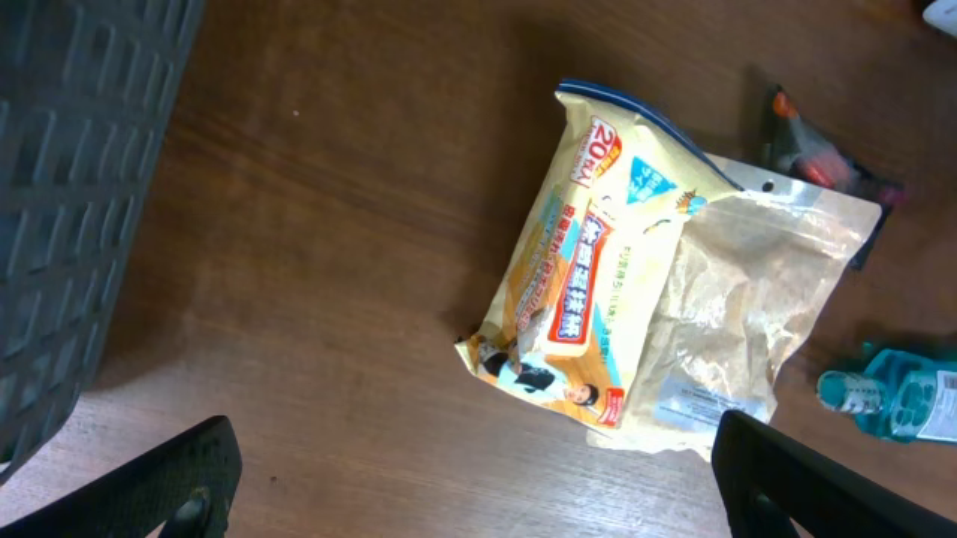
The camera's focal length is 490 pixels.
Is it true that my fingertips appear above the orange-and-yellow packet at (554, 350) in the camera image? no
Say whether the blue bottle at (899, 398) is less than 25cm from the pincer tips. no
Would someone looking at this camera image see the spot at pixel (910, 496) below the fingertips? yes
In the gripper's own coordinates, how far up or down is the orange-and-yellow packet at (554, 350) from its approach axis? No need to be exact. 10cm down
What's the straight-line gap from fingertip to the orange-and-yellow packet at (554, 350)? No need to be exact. about 21cm
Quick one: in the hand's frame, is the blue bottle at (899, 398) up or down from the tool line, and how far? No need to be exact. 17cm down
